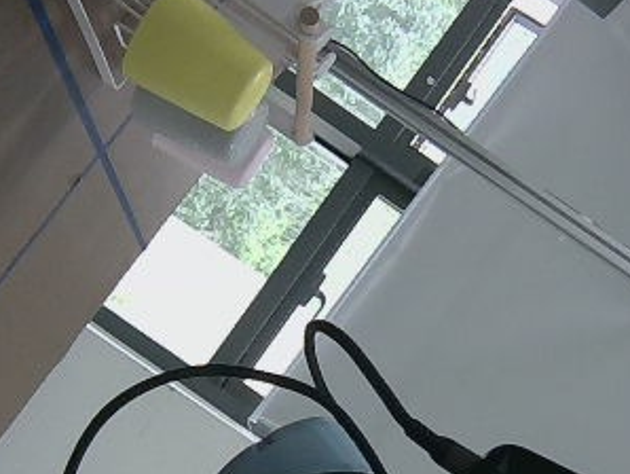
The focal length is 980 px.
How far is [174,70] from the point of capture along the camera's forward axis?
680 mm

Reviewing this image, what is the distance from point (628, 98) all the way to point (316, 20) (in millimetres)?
2495

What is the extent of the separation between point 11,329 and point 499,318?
1.831 metres

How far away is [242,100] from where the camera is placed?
0.682m

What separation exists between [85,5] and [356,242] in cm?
213.8

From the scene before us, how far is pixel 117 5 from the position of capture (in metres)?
0.824

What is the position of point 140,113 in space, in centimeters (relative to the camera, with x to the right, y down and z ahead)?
(-13.2, -9.3, 76.8)

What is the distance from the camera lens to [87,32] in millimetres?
789

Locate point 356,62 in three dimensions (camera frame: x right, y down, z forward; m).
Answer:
(0.059, -0.245, 1.432)

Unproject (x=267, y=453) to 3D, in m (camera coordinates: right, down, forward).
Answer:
(-0.027, 0.121, 0.540)

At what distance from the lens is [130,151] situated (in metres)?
1.073

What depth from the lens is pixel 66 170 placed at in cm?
94.3

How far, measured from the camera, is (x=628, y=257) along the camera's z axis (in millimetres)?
1403

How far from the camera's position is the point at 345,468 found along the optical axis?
0.529 metres

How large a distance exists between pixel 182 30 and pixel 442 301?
2094 mm

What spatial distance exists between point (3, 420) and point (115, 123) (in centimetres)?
48.1

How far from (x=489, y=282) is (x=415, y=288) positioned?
20.9cm

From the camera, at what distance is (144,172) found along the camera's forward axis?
3.826 feet
